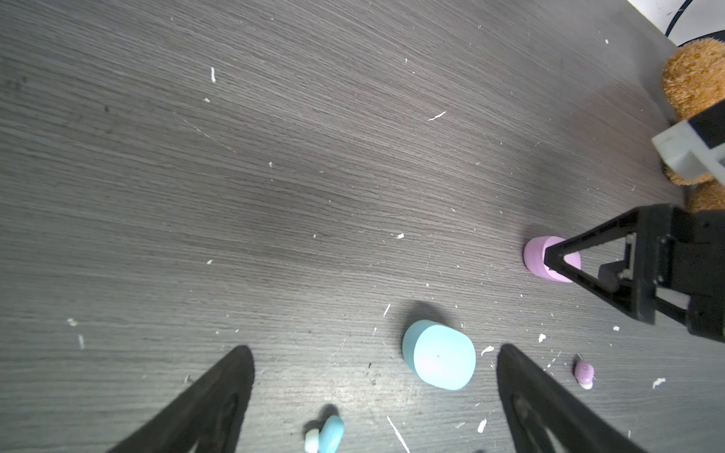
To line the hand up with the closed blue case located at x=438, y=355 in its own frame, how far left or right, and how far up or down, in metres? It's 0.051 meters to the right and 0.081 meters down.
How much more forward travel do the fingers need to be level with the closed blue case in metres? The closed blue case is 0.061 meters ahead.
